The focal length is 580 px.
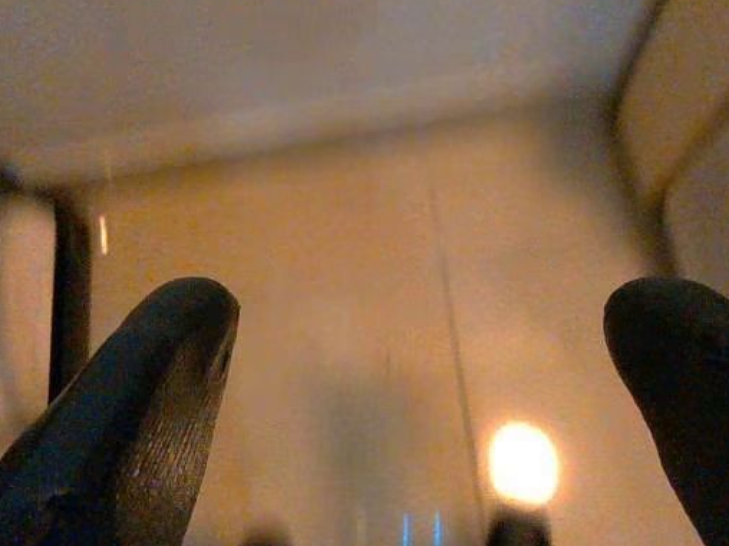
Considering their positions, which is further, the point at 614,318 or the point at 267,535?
the point at 267,535

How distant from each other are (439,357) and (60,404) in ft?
2.10

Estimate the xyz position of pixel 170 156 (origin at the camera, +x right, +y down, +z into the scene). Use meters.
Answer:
(-0.273, -0.164, 0.819)

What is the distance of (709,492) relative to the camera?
0.252ft

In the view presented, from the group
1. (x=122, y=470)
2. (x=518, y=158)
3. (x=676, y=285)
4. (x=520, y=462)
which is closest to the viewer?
(x=122, y=470)

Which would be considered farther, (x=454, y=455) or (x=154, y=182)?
(x=154, y=182)

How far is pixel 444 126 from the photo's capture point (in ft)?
2.61

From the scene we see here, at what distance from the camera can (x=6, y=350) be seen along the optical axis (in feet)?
2.29

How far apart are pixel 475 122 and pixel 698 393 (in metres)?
0.76

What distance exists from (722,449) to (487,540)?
0.62 m

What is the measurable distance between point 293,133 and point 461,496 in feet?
1.65

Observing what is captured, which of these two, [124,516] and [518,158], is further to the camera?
[518,158]

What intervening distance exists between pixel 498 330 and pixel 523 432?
119mm

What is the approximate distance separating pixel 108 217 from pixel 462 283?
50.0cm

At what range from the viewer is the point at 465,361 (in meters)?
0.69

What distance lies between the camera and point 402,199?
30.29 inches

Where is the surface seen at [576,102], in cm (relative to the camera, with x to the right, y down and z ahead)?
(28.9, -23.3, 77.6)

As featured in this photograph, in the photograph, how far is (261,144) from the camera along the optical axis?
0.81 m

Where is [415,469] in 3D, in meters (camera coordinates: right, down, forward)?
(0.058, 0.220, 0.660)

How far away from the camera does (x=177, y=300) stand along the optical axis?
0.291 feet

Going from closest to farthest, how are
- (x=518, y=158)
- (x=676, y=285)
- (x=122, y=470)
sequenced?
(x=122, y=470), (x=676, y=285), (x=518, y=158)

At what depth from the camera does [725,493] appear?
0.07 m

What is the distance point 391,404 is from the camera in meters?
0.69
